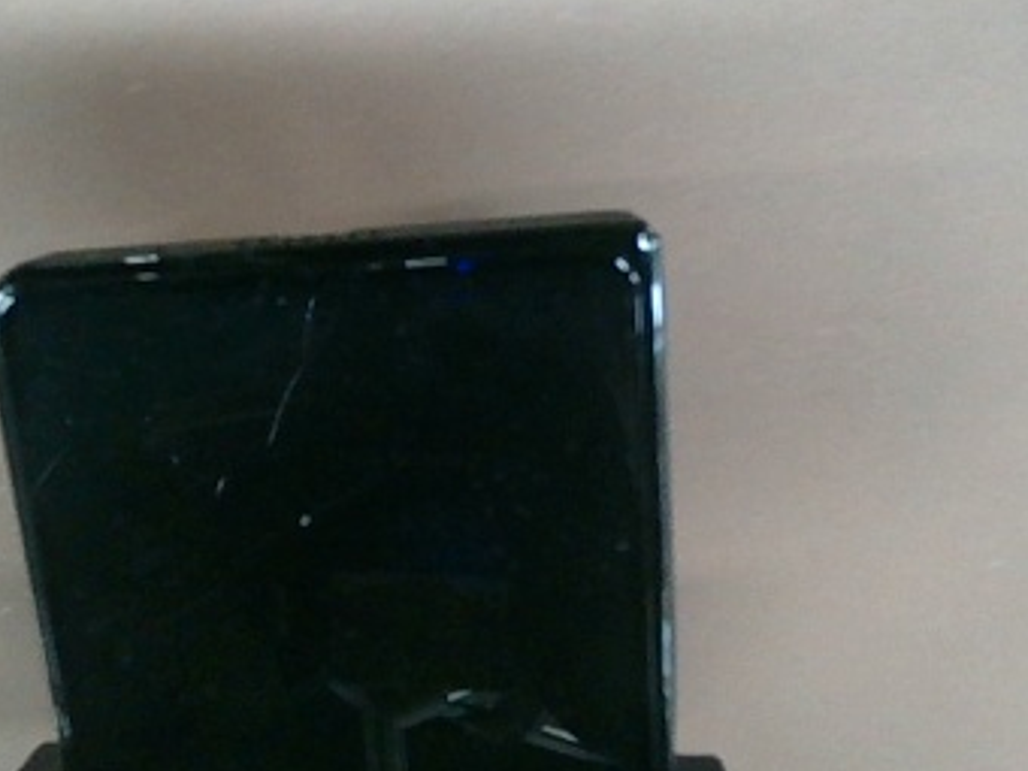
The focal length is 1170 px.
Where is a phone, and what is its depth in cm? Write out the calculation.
Pixel: (343, 485)
Edge pixels: (56, 692), (668, 647)
Span in the image = √((668 − 56)² + (692 − 647)²) = 614 px
Actual span ≈ 6.8 cm
Depth = focal length × actual span ÷ span in the image = 1170 × 6.8 ÷ 614 = 13.0 cm
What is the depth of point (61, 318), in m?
0.12
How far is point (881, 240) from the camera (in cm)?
18.9
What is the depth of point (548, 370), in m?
0.12
